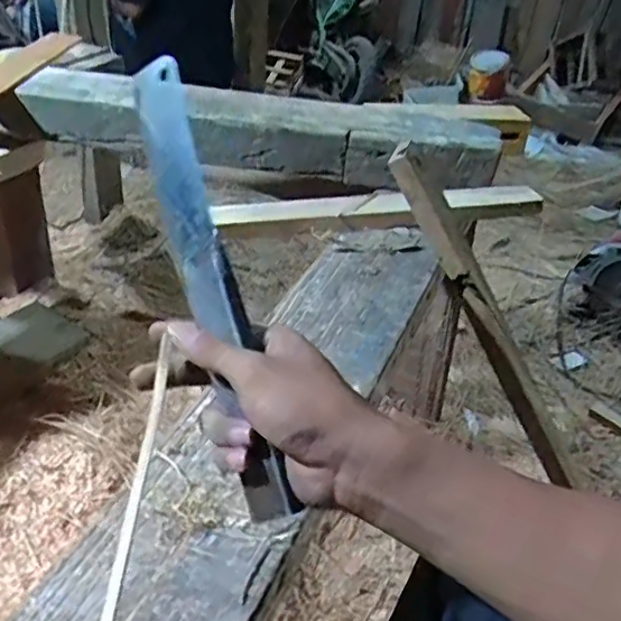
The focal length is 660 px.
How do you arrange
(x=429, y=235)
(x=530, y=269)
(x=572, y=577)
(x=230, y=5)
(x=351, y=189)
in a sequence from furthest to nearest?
(x=230, y=5) > (x=530, y=269) > (x=351, y=189) > (x=429, y=235) > (x=572, y=577)

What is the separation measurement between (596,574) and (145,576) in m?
0.258

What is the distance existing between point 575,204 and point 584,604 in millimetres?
2382

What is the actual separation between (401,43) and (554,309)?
1532mm

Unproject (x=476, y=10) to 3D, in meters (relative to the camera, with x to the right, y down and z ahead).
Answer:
(0.641, -1.154, 2.526)

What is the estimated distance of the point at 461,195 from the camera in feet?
2.736

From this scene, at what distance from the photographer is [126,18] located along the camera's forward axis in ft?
6.826

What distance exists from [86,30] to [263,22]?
0.760 meters

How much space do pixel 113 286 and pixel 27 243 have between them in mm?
204

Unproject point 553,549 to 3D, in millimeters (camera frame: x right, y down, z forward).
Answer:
(120, 118, 325)

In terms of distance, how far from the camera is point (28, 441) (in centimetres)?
97.1

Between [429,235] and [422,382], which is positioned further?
[422,382]

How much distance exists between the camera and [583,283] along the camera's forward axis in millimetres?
1643

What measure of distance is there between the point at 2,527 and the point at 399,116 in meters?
0.787

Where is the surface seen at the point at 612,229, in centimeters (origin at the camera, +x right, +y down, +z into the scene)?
(95.9, -25.8, 208.3)

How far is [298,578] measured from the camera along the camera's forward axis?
0.951m

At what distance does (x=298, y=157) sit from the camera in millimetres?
894

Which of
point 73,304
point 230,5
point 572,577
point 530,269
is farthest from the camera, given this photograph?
point 230,5

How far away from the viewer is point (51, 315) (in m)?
1.227

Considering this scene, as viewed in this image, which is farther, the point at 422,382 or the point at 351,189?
the point at 422,382

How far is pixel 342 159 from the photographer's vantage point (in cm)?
88.4

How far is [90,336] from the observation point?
125.8cm
